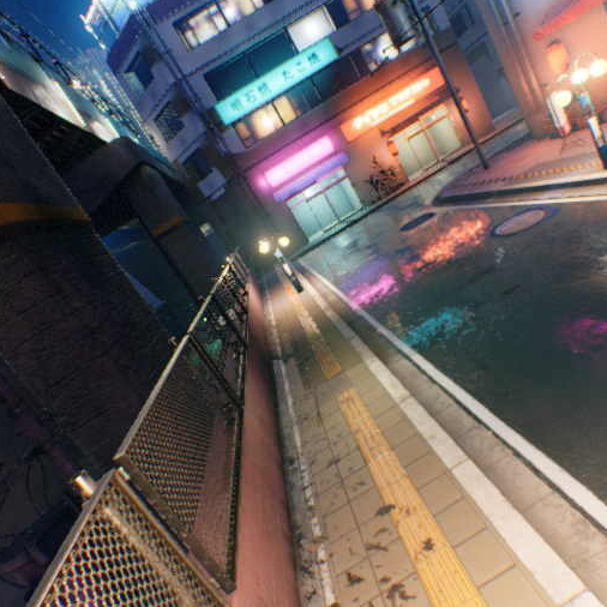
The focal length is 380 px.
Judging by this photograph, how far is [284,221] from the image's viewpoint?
2384cm

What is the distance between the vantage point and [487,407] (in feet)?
14.8

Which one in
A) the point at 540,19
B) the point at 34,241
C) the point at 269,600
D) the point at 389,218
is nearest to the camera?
the point at 269,600

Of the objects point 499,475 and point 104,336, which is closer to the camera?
point 499,475

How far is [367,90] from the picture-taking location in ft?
74.9

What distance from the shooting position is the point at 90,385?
621 cm

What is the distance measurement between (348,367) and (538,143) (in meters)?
13.1

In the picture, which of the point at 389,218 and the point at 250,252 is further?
the point at 250,252

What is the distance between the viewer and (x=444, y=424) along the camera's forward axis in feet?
15.2

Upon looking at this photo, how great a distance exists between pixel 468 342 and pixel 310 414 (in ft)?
8.79

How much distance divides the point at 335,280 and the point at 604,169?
25.7 feet

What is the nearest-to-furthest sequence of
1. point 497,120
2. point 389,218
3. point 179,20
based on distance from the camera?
1. point 389,218
2. point 179,20
3. point 497,120

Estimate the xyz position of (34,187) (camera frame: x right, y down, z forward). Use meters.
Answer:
(-4.74, -2.05, 6.68)

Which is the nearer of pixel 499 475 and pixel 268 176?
pixel 499 475

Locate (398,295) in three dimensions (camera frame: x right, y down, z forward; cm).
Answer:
(225, -20, 904)

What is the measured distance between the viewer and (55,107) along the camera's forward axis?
13.0 metres

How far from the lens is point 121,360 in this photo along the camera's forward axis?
6.40 m

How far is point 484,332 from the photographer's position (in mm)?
5864

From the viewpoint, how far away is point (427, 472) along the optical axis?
12.8ft

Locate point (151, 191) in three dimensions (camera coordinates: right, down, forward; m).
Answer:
(-7.29, -5.41, 18.26)

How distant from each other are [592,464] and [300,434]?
353 centimetres

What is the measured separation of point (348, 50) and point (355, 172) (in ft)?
22.6

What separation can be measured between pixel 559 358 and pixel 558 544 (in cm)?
231
